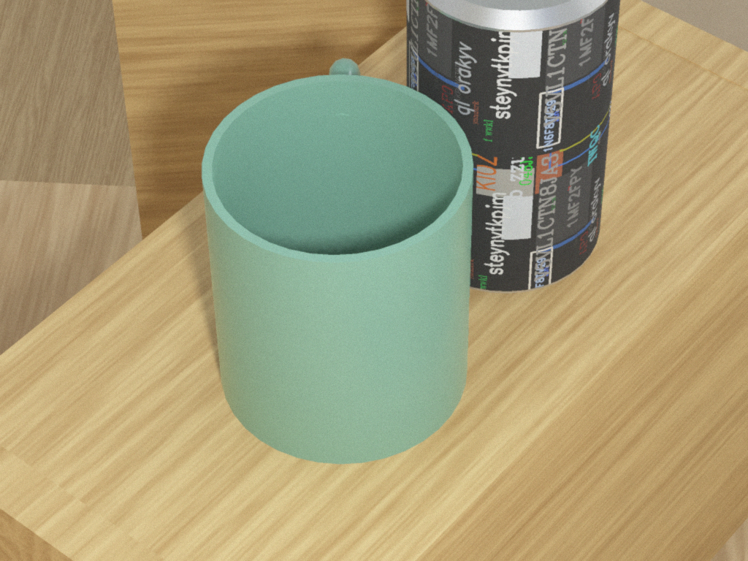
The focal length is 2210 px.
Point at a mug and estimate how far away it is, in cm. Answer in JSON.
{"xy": [344, 318], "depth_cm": 64.1}
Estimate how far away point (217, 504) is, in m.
0.680
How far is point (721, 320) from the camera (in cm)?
78.8
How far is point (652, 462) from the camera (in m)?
0.801
